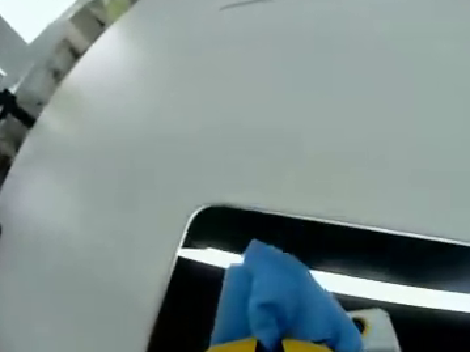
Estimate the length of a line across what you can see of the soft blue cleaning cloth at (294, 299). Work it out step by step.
True span ≈ 5.6 cm
Edge pixels: (221, 290), (341, 306)
Span in the image = √((341 - 221)² + (306 - 290)²) = 121 px
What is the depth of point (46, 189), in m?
0.30
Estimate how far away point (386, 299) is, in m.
0.12
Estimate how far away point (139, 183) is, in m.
0.22
